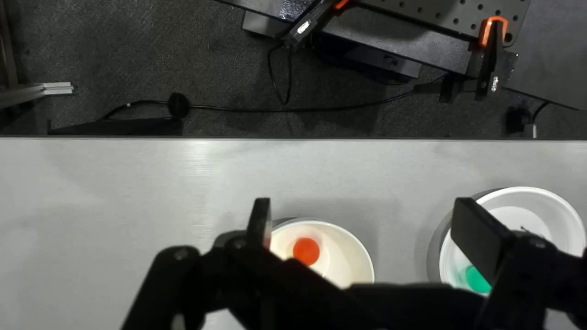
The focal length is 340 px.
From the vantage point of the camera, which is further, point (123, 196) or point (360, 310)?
point (123, 196)

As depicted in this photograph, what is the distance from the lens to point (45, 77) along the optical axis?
3.922ft

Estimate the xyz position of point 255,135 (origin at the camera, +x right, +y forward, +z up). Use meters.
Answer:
(-0.150, 1.260, 0.116)

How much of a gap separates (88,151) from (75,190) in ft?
0.21

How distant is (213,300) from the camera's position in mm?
115

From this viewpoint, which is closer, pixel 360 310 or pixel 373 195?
pixel 360 310

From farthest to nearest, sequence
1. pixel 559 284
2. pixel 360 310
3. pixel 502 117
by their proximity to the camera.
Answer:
pixel 502 117, pixel 559 284, pixel 360 310

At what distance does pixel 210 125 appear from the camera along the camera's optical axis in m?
1.25

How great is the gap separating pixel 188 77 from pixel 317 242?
0.92 metres

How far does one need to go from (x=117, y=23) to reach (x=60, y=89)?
30.6 centimetres

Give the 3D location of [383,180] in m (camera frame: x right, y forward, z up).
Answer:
(0.134, 0.511, -0.021)

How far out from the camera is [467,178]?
1.687ft

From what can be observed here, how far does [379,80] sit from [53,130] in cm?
120.2

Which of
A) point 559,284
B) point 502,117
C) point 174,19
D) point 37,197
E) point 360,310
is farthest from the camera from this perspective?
point 502,117

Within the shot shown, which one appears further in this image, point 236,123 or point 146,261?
point 236,123

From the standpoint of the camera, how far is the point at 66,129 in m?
1.19

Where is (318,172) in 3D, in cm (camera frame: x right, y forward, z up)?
(3.4, 50.4, -0.9)

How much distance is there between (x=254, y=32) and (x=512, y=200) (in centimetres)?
98.1

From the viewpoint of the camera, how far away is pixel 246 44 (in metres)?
1.20

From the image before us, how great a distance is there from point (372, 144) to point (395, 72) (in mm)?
784

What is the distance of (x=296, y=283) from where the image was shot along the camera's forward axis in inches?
3.48

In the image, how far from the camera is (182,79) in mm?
1210

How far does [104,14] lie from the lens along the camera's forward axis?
45.89 inches
